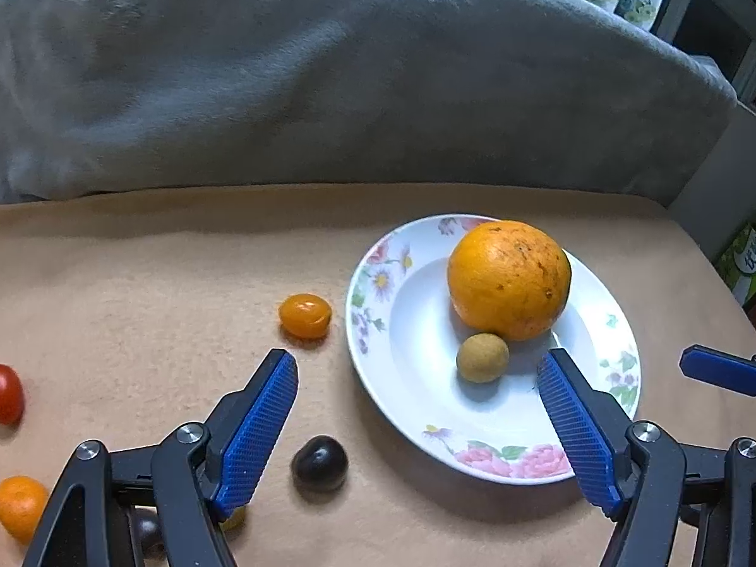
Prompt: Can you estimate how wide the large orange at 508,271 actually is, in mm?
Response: about 70 millimeters

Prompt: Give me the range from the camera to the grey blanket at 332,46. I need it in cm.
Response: about 19.2 centimeters

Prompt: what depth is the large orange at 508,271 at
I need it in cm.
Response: about 19.6 centimeters

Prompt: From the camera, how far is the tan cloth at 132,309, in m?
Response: about 0.179 meters

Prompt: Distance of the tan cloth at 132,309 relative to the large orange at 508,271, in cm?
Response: about 21.3 centimeters

